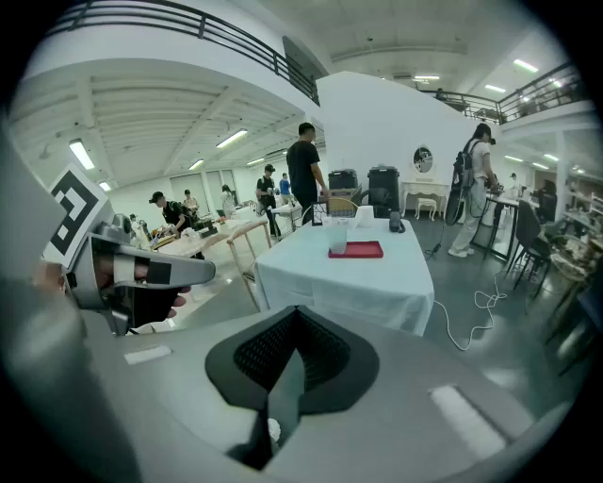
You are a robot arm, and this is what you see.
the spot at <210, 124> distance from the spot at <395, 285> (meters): 3.92
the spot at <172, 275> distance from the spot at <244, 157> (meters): 5.92
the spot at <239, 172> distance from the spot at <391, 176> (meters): 4.92
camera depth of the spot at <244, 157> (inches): 187
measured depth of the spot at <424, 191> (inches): 87
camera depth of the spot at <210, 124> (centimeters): 227
